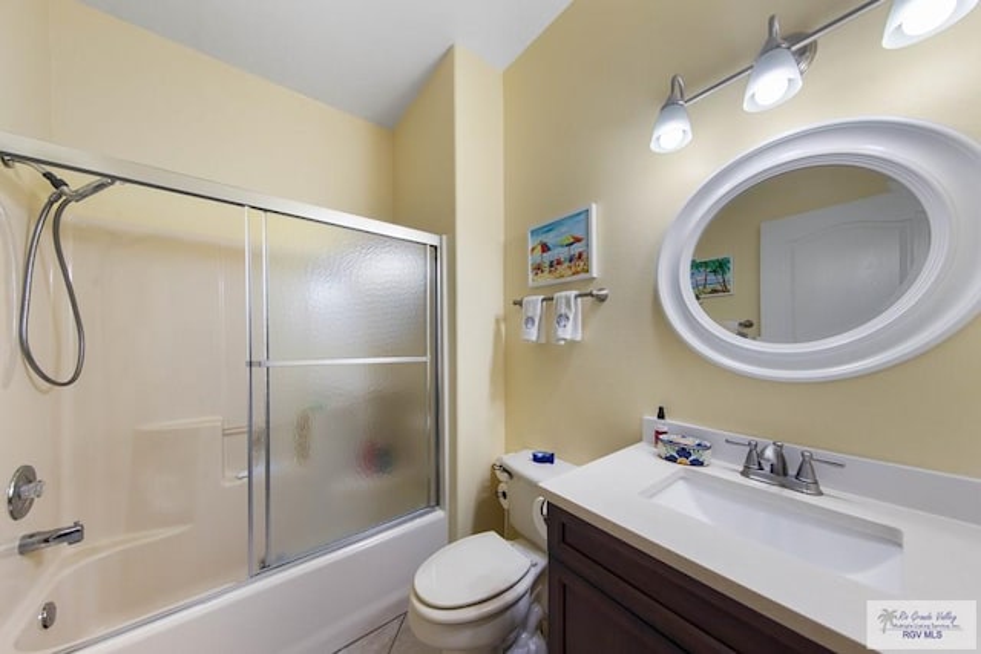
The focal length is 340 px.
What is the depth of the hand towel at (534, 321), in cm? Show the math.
Edge pixels: (532, 295), (532, 342)
Physical size: about 21.9 cm
Size in the image = 342 - 295 = 47 px
Distance = focal length * physical size / size in the image = 340 * 21.9 / 47 = 158.4 cm
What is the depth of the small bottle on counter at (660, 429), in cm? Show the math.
Edge pixels: (663, 405), (657, 446)
Physical size: about 14.3 cm
Size in the image = sqrt((663 - 657)^2 + (446 - 405)^2) = 41 px
Distance = focal length * physical size / size in the image = 340 * 14.3 / 41 = 118.6 cm
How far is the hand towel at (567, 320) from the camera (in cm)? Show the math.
Edge pixels: (568, 291), (568, 342)
Physical size: about 21.4 cm
Size in the image = 342 - 291 = 51 px
Distance = focal length * physical size / size in the image = 340 * 21.4 / 51 = 142.7 cm
